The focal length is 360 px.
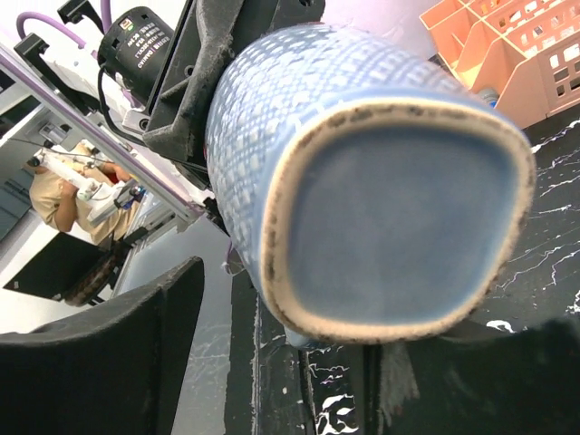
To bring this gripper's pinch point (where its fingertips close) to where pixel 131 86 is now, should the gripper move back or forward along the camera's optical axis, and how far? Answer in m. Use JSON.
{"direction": "forward", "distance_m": 0.093}

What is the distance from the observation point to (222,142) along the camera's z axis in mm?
77

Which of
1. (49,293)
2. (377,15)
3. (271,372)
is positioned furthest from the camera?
(49,293)

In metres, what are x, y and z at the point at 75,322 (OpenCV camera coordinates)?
(-0.047, 0.022, 0.077)

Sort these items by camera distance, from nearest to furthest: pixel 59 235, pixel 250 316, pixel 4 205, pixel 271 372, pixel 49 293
pixel 271 372 < pixel 250 316 < pixel 59 235 < pixel 49 293 < pixel 4 205

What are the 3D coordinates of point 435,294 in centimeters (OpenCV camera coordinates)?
(2.5, 1.3, 6.2)

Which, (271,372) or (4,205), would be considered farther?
(4,205)

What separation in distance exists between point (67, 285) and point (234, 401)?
1.302 metres

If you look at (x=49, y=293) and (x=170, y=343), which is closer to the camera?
(x=170, y=343)

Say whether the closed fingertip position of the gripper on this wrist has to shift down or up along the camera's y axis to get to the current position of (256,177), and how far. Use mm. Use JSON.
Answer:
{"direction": "up", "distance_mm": 24}

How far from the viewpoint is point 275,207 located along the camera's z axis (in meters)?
0.051

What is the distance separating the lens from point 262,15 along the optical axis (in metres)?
0.162

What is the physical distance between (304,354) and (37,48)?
1.463 ft

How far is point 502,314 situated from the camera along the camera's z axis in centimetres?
32.9

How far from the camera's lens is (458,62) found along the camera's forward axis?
56.0 cm

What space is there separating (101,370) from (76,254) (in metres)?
1.564

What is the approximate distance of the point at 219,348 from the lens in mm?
545

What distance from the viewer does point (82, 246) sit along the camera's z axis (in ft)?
4.588

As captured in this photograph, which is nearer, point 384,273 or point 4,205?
point 384,273

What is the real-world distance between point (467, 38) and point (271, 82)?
23.26 inches

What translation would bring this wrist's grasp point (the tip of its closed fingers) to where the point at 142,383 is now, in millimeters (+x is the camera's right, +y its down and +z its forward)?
(-28, 23, -64)

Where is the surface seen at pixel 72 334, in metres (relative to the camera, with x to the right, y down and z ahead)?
(-0.040, 0.021, 0.065)

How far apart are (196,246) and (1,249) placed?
203.0 centimetres

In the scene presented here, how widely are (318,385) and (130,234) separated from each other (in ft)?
2.999

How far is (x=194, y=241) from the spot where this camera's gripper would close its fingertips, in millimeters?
743

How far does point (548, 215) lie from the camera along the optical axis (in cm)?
36.2

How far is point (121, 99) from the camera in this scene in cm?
33.7
